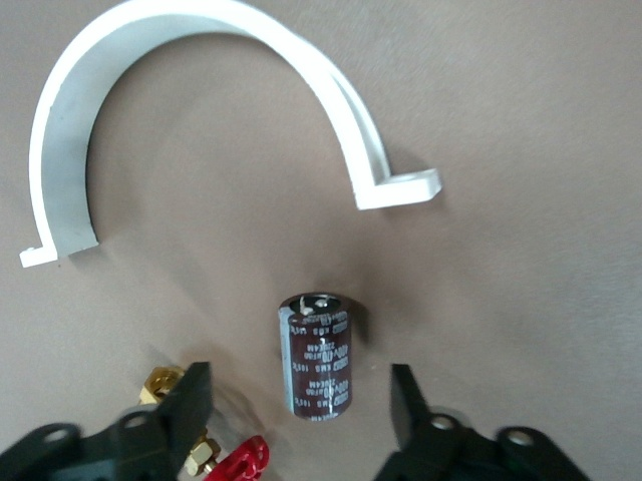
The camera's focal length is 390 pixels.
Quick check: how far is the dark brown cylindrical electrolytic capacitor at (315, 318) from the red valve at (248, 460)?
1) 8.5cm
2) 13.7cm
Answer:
1) 8.5cm
